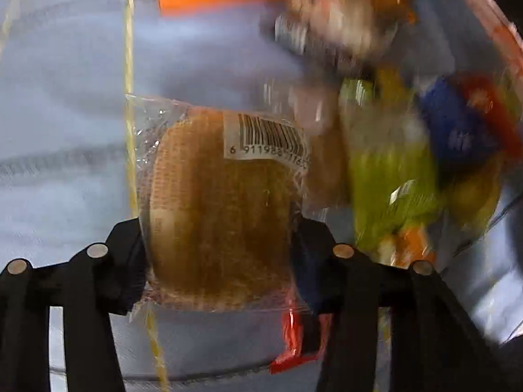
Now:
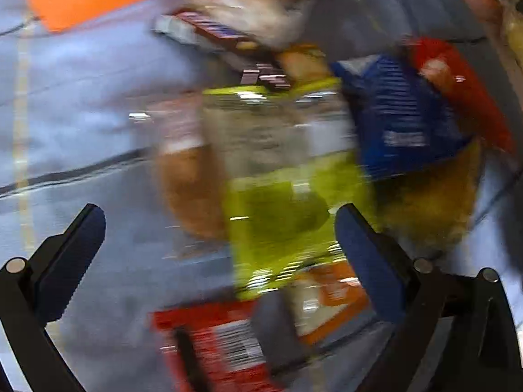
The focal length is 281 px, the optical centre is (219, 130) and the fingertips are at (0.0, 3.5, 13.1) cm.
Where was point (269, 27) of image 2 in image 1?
[368, 46]
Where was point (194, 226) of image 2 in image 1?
[319, 190]
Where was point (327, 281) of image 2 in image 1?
[402, 245]
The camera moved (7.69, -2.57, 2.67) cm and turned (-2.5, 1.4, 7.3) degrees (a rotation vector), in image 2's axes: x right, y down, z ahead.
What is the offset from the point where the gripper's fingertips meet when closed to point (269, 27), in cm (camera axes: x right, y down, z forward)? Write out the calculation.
In image 1: (368, 46)
Lens distortion: too large to triangulate
Depth ≈ 18.1 cm
Right of the camera ≈ 3.4 cm
Down from the camera ≈ -7.0 cm
Offset = (right, down, depth) - fingertips = (3.4, -7.0, 18.1) - (0.0, 3.5, 13.1) = (3.4, -10.5, 5.0) cm
Would the fingertips close on that exact spot? no
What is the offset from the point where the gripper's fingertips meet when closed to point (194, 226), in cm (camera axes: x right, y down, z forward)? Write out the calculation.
In image 1: (319, 190)
Lens distortion: small
Corrected for the turn = (319, 190) rotated by (2.5, -1.4, -7.3) degrees = (317, 164)
Disparity in x = 317 - 194 = 123 px
Pixels from centre = 317 - 219 = 98 px
Depth = (focal length × move right - pixels from centre × move ahead) / disparity = (281 × 7.69 - 98 × 2.67) / 123 = (2160.89 - 261.66) / 123 = 1899.23 / 123 = 15.4 cm
Right of the camera ≈ -1.4 cm
Down from the camera ≈ 5.5 cm
Offset = (right, down, depth) - fingertips = (-1.4, 5.5, 15.4) - (0.0, 3.5, 13.1) = (-1.4, 2.0, 2.3) cm
Would the fingertips close on that exact spot? no
